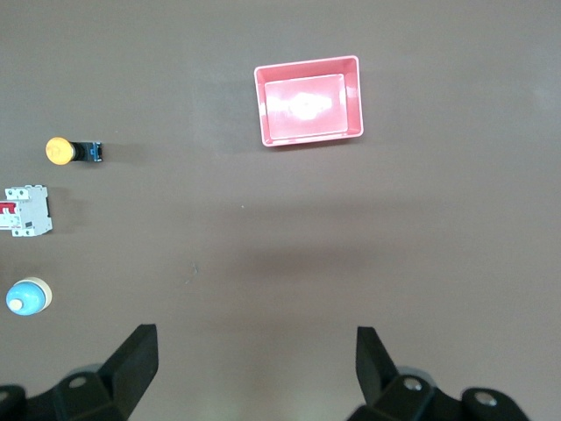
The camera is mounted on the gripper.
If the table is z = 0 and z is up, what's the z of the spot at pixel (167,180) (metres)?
0.000m
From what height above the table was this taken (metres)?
0.562m
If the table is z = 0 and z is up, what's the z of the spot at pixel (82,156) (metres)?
0.040m
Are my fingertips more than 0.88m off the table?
no
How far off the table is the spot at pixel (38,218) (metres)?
0.029m
